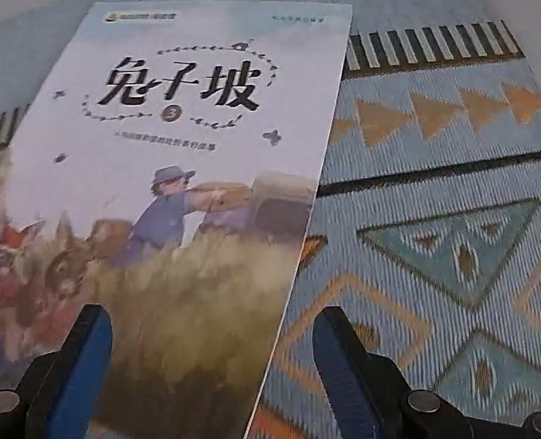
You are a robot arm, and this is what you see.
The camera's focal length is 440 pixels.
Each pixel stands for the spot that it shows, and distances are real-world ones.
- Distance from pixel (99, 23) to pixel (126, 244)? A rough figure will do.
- 16 cm.
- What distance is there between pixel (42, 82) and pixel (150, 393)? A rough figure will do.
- 19 cm.
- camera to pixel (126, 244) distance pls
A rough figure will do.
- 18 cm.
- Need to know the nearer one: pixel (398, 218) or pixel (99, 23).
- Pixel (398, 218).
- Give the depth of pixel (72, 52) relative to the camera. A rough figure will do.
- 23 cm.
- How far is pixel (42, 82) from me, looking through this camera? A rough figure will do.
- 23 cm.
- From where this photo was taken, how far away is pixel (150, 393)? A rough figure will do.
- 15 cm.
